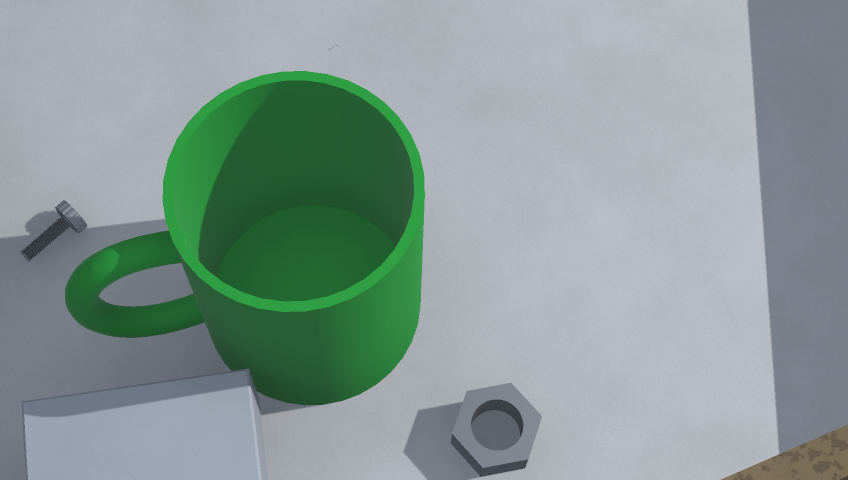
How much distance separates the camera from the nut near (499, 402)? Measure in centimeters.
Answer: The distance from the camera to the nut near (499, 402) is 48.1 centimetres.
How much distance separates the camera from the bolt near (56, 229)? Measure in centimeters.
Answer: The distance from the camera to the bolt near (56, 229) is 50.2 centimetres.
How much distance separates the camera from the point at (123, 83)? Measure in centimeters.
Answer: The distance from the camera to the point at (123, 83) is 53.2 centimetres.
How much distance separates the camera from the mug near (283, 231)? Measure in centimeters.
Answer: The distance from the camera to the mug near (283, 231) is 50.8 centimetres.
